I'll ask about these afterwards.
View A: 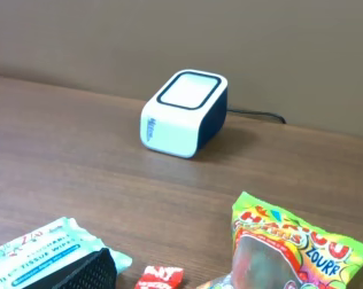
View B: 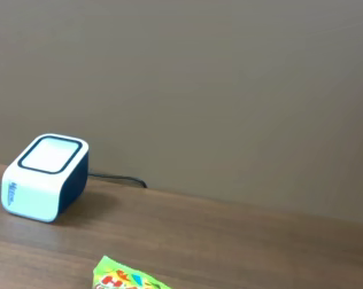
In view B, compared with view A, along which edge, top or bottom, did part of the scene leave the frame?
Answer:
Bottom.
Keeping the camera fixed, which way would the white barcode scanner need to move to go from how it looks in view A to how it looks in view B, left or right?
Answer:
Left.
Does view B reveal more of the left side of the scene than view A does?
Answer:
No.
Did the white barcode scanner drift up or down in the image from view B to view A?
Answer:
Up.
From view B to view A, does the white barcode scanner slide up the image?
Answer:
Yes.
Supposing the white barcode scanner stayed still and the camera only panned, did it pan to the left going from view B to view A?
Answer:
Yes.
